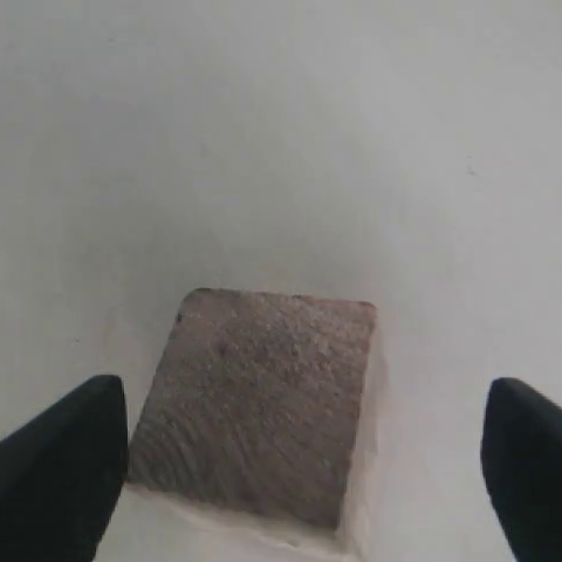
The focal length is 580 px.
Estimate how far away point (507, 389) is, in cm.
11.0
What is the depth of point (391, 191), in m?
0.22
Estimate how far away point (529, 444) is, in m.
0.10
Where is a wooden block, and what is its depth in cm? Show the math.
Position in the image: (247, 427)
Opposite edges: (230, 508), (271, 294)
Span in the image = √((271 - 230)² + (508 - 294)²) = 218 px
Physical span ≈ 4.6 cm
Depth = focal length × physical span / span in the image = 580 × 4.6 / 218 = 12.2 cm
